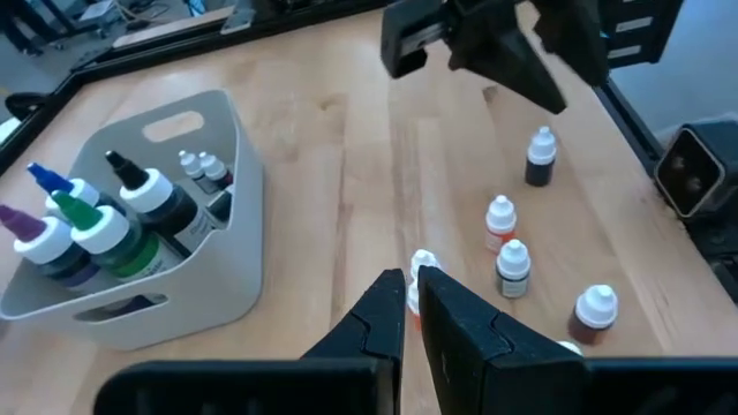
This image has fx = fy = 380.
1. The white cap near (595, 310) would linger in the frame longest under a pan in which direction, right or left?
right
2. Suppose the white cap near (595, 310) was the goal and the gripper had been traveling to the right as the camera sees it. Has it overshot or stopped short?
stopped short
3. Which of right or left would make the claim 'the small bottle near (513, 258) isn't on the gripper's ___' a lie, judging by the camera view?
right
